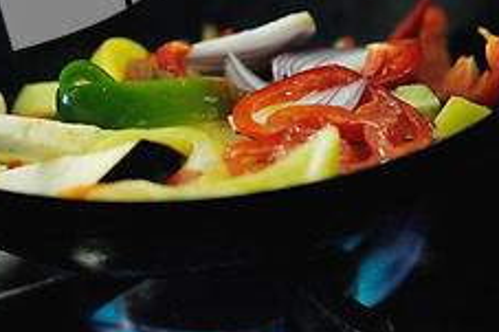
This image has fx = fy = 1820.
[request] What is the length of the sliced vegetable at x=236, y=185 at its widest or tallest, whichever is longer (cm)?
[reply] I'd put the sliced vegetable at x=236, y=185 at 10.0 cm.
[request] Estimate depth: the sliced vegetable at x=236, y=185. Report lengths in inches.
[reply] 27.6 in, roughly.
